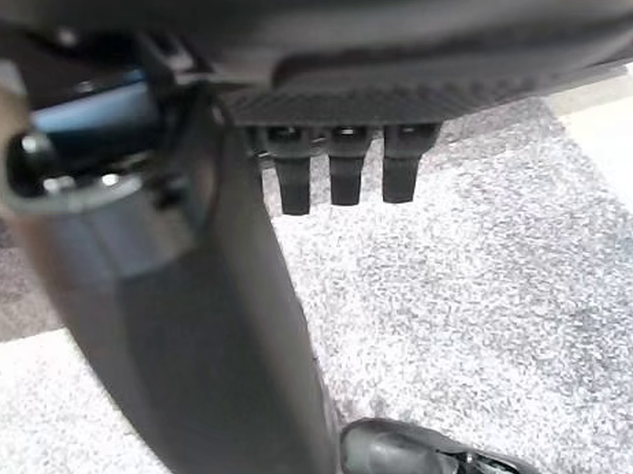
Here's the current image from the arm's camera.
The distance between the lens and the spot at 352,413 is 416 millimetres.
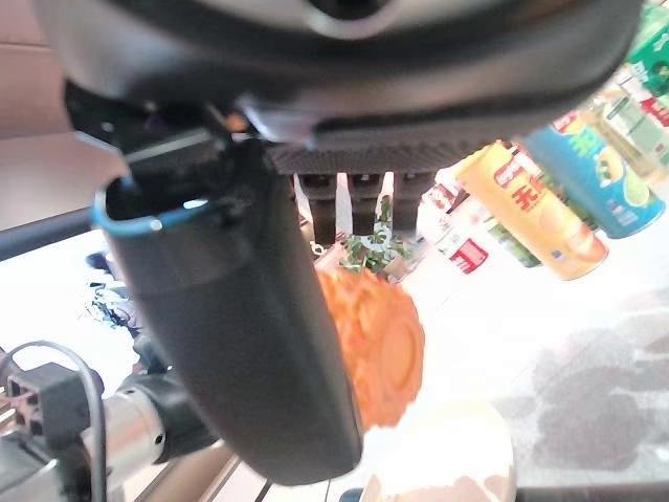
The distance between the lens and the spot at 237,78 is 47 millimetres.
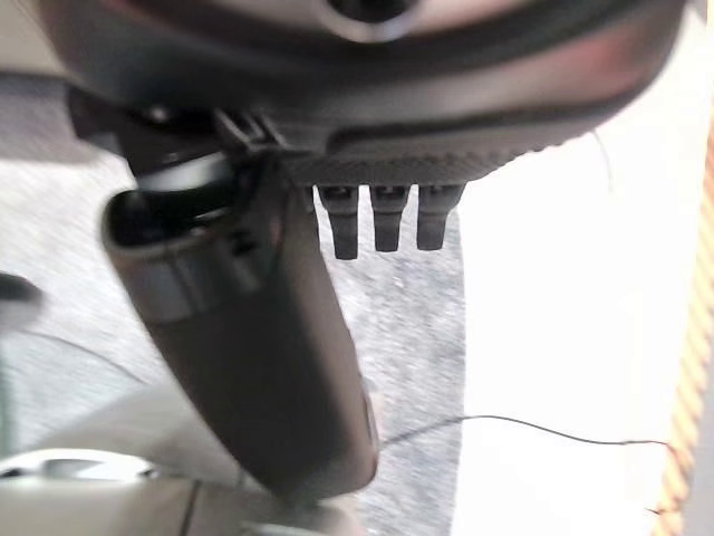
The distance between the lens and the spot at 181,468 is 157 millimetres.
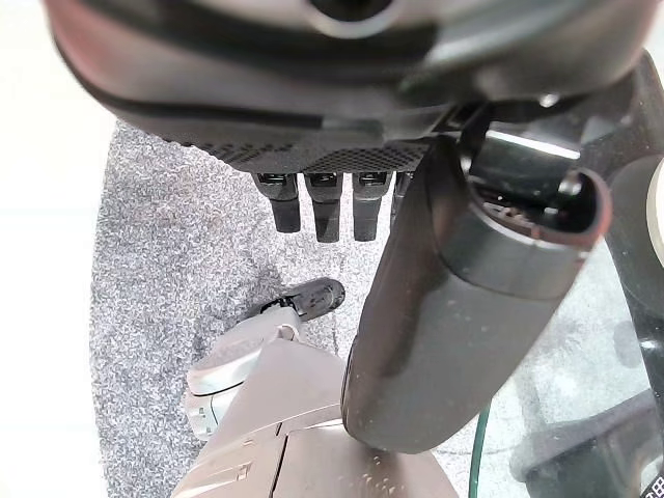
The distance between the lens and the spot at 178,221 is 578 millimetres.
